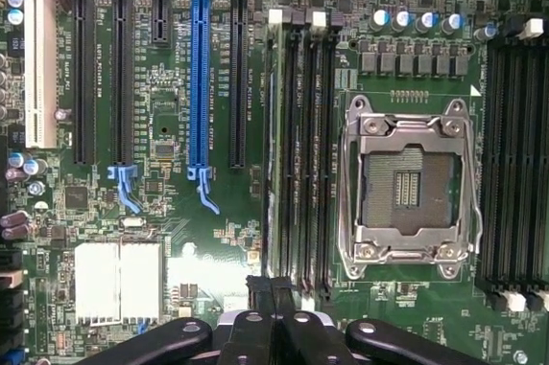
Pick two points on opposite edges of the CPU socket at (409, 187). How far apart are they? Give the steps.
Actual span: about 8.3 cm
Edge pixels: (409, 114), (409, 262)
Apparent span = 262 - 114 = 148 px
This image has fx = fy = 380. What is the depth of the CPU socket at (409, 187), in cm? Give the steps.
Distance = focal length * actual span / apparent span = 380 * 8.3 / 148 = 21.3 cm
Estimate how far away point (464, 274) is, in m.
0.219
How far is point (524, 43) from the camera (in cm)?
20.2
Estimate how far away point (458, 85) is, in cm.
21.3
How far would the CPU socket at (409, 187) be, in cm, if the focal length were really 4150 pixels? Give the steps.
Distance = focal length * actual span / apparent span = 4150 * 8.3 / 148 = 232.7 cm
